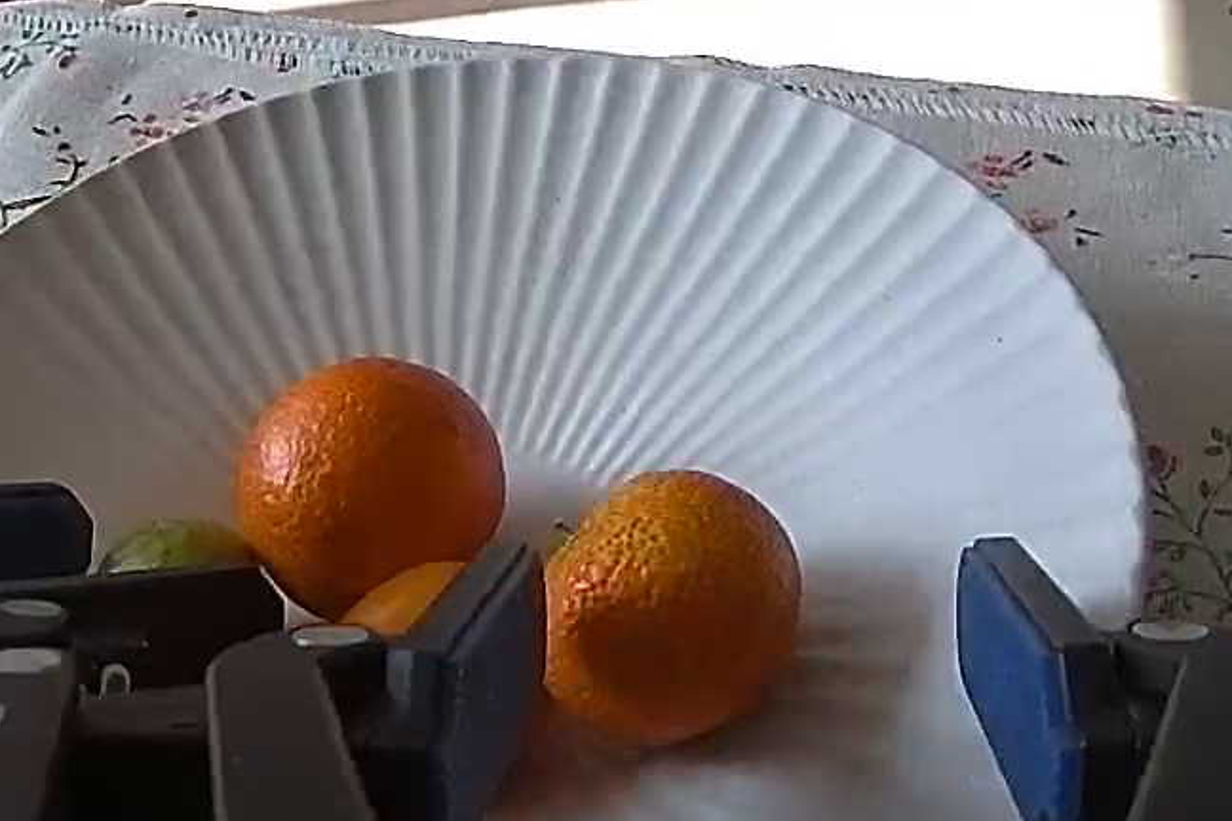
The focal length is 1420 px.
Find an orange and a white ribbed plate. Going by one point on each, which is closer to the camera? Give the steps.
Orange: pixel (681, 584), depth: about 17.3 cm
White ribbed plate: pixel (670, 267), depth: about 24.6 cm
Comparison: 17.3 < 24.6
Answer: orange
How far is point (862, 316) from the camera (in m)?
0.23
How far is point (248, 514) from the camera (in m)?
0.20
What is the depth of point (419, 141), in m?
0.27
